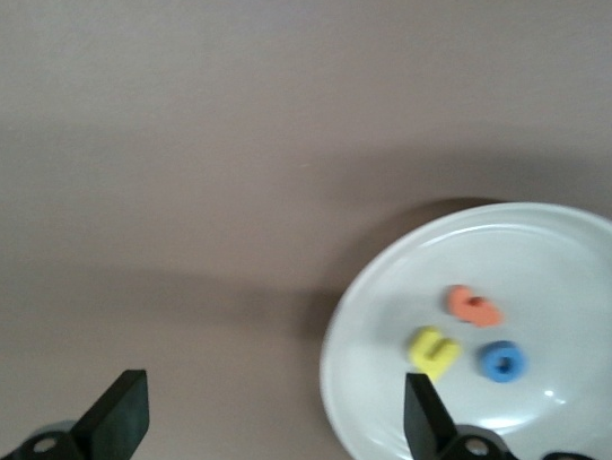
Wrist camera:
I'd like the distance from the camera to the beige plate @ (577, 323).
25.3 centimeters.
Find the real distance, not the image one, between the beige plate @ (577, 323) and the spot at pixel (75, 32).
32.4 centimeters.
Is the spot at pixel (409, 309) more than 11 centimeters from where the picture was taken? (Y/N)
Y.
